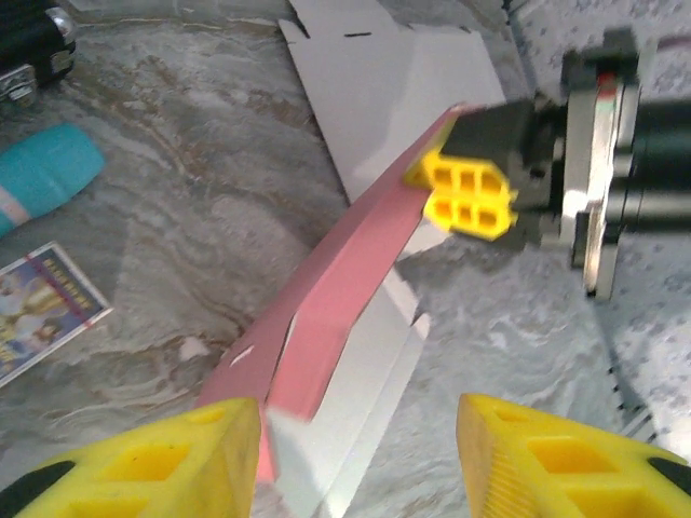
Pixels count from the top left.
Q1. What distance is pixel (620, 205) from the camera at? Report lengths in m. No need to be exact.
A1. I'd estimate 0.16 meters.

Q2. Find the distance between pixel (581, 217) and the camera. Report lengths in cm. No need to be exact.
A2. About 17 centimeters from the camera.

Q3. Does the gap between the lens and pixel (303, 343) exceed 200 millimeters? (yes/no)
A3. no

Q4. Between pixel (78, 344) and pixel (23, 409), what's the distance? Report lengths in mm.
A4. 48 millimeters

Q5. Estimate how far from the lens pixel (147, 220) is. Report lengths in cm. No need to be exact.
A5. That's 33 centimeters.

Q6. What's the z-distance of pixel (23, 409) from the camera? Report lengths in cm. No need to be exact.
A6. Estimated at 27 centimeters.

